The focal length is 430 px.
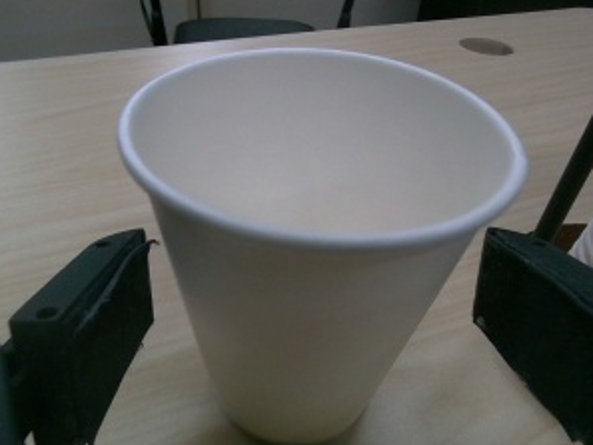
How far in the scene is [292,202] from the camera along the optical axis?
129mm

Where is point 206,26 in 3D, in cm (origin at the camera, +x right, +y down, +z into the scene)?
(-23.2, -50.4, 110.5)

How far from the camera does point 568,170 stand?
5.38 inches

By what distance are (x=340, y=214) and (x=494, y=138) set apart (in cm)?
5.1

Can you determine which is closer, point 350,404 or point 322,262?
point 322,262

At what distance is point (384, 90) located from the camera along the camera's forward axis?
112mm

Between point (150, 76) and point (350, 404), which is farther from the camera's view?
point (150, 76)

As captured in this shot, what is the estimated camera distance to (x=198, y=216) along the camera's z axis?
62 mm

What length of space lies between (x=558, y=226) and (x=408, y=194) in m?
0.066

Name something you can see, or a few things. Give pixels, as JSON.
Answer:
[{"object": "cup", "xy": [316, 234]}]

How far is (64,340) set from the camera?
0.194 feet

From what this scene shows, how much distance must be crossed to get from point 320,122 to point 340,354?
6.5 centimetres

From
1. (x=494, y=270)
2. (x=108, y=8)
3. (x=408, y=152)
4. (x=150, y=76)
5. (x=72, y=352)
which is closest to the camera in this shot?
(x=72, y=352)

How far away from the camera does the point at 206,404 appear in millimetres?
131

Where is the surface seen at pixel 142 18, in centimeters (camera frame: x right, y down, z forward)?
(-44.9, -59.5, 123.8)

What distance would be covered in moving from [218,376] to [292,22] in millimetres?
1245

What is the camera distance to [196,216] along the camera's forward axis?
0.062 metres

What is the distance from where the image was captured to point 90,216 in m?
0.192
